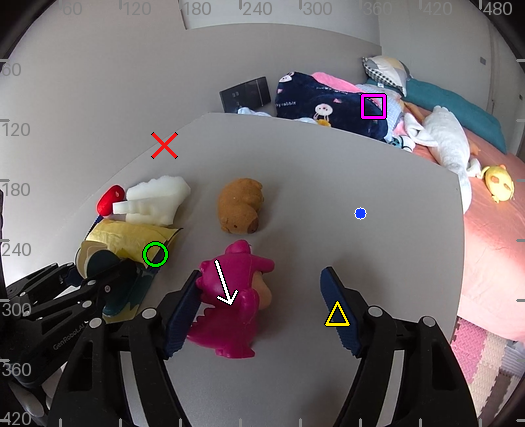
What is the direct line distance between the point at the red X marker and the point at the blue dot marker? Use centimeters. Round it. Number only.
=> 34
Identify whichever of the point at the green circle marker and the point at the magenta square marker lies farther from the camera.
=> point at the magenta square marker
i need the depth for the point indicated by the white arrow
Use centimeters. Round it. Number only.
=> 9
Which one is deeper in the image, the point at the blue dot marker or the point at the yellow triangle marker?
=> point at the blue dot marker
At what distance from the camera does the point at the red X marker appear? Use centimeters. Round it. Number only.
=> 32
